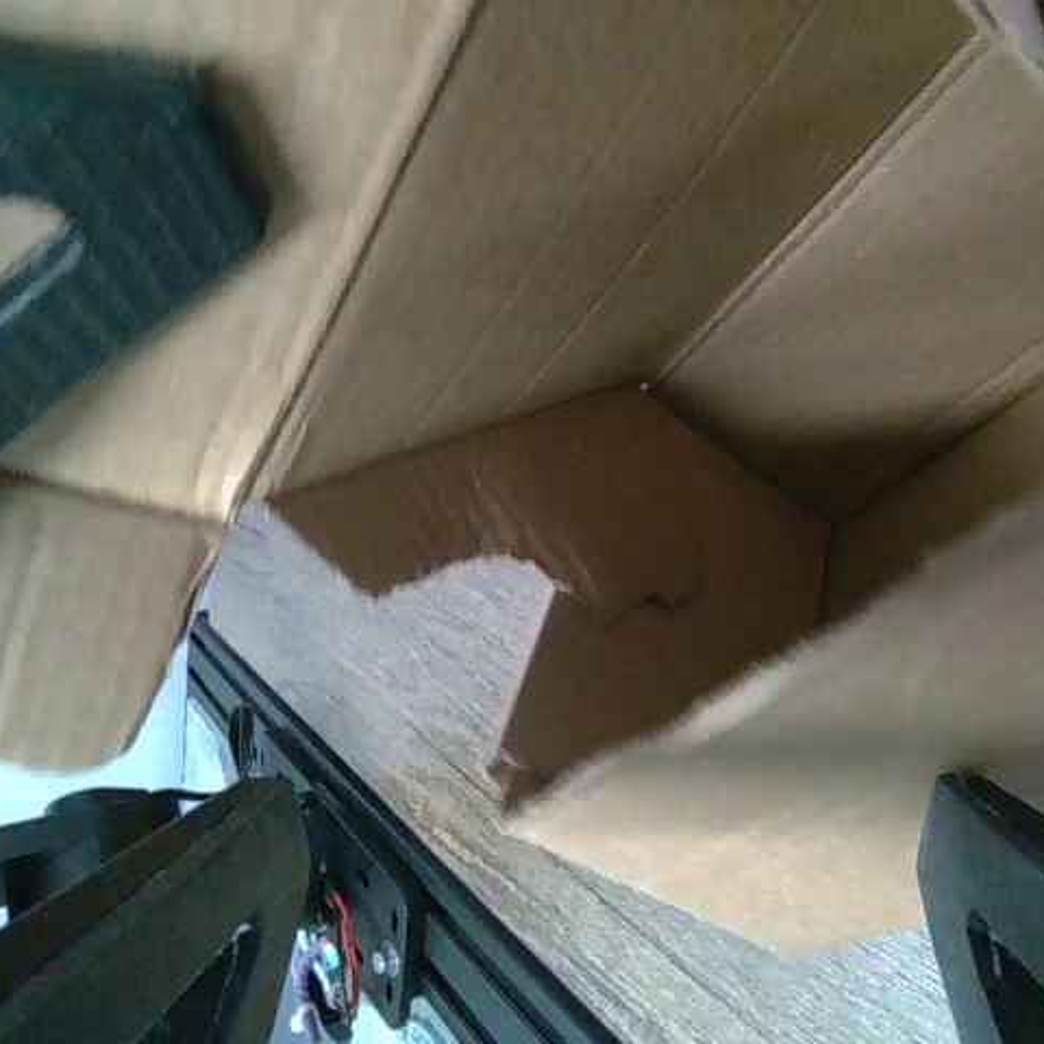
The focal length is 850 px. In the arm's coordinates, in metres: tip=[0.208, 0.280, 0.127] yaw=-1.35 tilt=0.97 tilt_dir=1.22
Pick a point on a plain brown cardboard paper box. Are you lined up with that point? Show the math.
Plain brown cardboard paper box: pixel (490, 146)
Spot straight below the gripper: (655, 817)
Error right in the picture ≈ 0.004 m
Error up in the picture ≈ 0.070 m
Picture right, in the arm's axes = (cos(yaw), sin(yaw)) = (cos(-1.35), sin(-1.35)) = (0.219, -0.976)
Picture up, in the arm's axes = (-sin(yaw), cos(yaw)) = (0.976, 0.219)
Move = error right × picture right + error up × picture up = 0.004 × (0.219, -0.976) + 0.070 × (0.976, 0.219) = (0.069, 0.011) m
Goal = tip + move = (0.208, 0.280) + (0.069, 0.011) = (0.277, 0.291) m
Length of the move = √(0.069² + 0.011²) = 0.070 m
Lined up (within 0.02 m)? 0.070 ≥ 0.02, so no
